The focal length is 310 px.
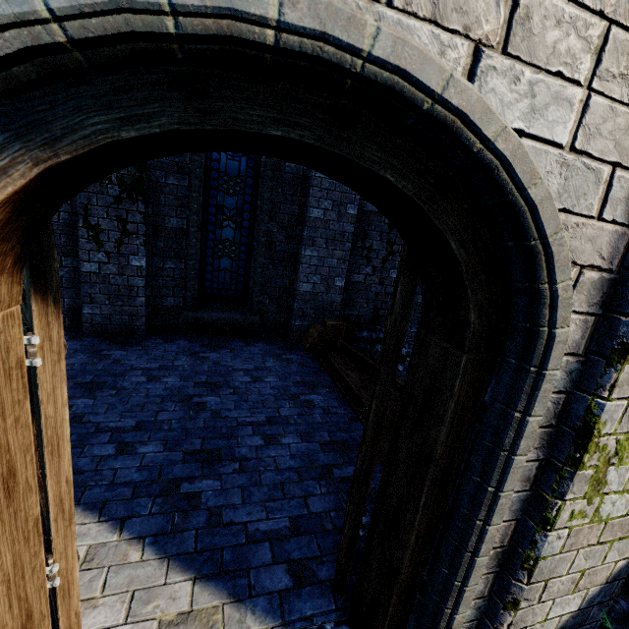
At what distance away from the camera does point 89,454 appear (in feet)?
10.1

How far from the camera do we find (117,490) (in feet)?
9.02

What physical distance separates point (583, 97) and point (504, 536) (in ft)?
6.58

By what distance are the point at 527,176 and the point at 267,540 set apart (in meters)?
2.91

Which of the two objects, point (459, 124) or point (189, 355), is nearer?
point (459, 124)

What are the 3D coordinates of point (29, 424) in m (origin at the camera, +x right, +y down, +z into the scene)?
(-1.12, 0.43, 1.24)

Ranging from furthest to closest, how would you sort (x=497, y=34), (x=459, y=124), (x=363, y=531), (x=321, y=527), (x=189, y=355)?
(x=189, y=355), (x=321, y=527), (x=363, y=531), (x=497, y=34), (x=459, y=124)

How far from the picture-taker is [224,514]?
2682 mm

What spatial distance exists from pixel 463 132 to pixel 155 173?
19.5 feet

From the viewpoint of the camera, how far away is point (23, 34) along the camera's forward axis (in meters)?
0.56

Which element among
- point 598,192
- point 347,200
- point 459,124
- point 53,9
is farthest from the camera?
point 347,200

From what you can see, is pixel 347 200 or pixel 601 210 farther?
pixel 347 200

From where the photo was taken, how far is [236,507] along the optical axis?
9.06 feet

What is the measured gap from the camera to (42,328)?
122 cm

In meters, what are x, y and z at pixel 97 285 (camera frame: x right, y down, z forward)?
(-3.78, -0.51, 5.49)

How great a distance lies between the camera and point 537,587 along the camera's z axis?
5.62 ft

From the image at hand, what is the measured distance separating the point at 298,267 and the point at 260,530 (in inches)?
189

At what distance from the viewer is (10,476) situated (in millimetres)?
1137

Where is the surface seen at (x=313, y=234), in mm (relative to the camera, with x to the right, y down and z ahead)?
(-29, -1599, 6277)

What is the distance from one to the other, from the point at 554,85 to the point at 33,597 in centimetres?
280

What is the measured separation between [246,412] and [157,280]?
3396 mm

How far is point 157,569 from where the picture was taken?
2.20 metres

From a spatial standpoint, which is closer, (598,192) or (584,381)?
(598,192)
